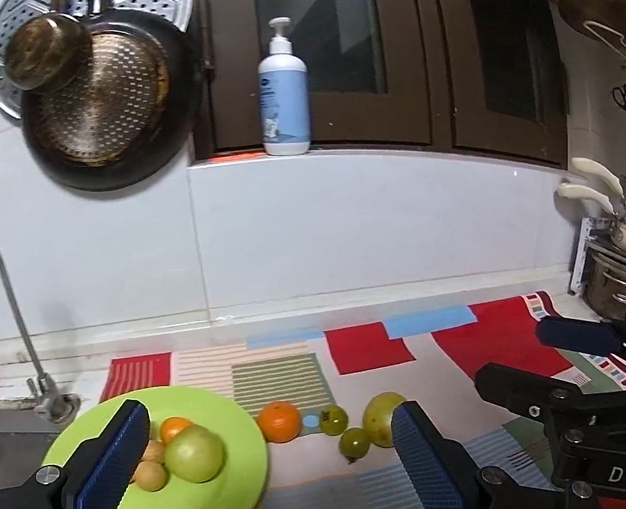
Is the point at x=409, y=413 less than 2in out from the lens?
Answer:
No
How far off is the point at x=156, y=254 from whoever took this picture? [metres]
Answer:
Roughly 0.404m
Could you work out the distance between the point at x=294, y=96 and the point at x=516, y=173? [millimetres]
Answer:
Roughly 383mm
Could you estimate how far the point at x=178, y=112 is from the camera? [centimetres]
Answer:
Roughly 34.2cm
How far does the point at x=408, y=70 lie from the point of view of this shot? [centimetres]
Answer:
Roughly 49.0cm
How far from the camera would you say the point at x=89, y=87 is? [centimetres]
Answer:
Roughly 28.8cm
